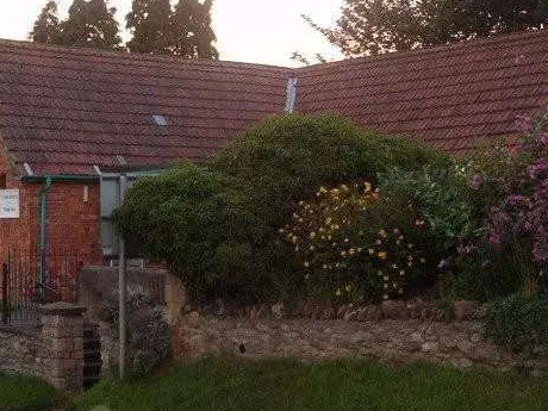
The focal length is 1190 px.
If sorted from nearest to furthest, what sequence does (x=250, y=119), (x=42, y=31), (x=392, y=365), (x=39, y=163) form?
1. (x=392, y=365)
2. (x=39, y=163)
3. (x=250, y=119)
4. (x=42, y=31)

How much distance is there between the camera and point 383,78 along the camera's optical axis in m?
27.5

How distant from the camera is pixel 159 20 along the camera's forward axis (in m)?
47.5

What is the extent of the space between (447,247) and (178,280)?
3588 millimetres

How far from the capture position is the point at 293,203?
610 inches

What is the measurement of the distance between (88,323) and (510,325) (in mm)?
8038

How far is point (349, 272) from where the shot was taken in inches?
558

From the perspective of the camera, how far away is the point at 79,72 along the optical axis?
26825 millimetres

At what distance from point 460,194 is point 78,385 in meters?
6.21

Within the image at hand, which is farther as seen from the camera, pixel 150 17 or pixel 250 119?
pixel 150 17

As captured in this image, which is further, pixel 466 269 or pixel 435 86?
pixel 435 86

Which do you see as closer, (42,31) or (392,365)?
(392,365)

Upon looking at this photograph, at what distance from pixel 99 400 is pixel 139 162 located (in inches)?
397

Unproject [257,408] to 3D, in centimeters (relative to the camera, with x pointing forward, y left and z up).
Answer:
(1310, 18, -223)

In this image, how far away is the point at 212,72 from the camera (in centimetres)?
2956

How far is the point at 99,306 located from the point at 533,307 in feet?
25.3

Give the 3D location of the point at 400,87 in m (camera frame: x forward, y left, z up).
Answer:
(26.63, -2.84, 2.64)

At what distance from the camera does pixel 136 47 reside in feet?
154

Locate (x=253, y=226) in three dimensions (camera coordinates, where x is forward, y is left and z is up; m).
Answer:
(14.95, 0.26, -0.27)

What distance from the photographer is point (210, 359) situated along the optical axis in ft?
48.7

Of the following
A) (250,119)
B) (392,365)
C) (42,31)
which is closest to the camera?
(392,365)

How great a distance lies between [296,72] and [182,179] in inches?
609

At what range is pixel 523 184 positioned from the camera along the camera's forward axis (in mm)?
13187
